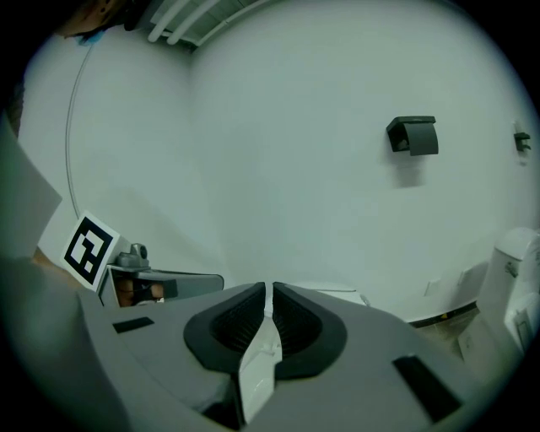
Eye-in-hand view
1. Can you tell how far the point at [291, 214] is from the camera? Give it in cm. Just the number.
57.2
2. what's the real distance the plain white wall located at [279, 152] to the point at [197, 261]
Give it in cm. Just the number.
77.7
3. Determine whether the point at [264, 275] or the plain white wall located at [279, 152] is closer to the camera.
plain white wall located at [279, 152]
